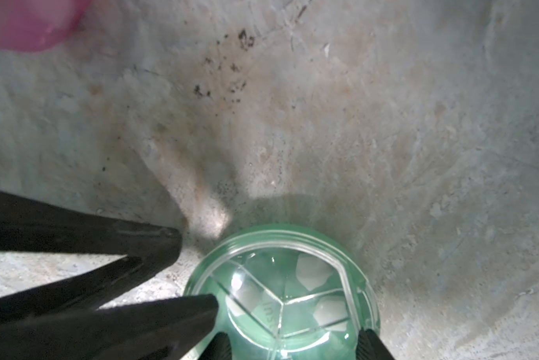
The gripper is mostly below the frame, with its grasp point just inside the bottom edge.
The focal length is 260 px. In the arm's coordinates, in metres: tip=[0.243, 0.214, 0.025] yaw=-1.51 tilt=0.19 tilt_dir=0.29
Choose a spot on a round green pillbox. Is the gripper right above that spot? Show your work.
Round green pillbox: at (283, 287)
Spot straight below the gripper: (288, 311)
Gap right in the image ≈ -0.002 m
Gap up in the image ≈ 0.009 m
Image right, in the arm's axes = (cos(yaw), sin(yaw)) = (cos(-1.51), sin(-1.51)) = (0.061, -0.998)
Image up, in the arm's axes = (-sin(yaw), cos(yaw)) = (0.998, 0.061)
Move = gap right × image right + gap up × image up = -0.002 × (0.061, -0.998) + 0.009 × (0.998, 0.061) = (0.009, 0.003) m
New position = tip + move = (0.243, 0.214) + (0.009, 0.003) = (0.252, 0.217) m
Length of the move = √(0.009² + 0.003²) = 0.009 m
Lined up (within 0.02 m)? 0.009 < 0.02, so yes
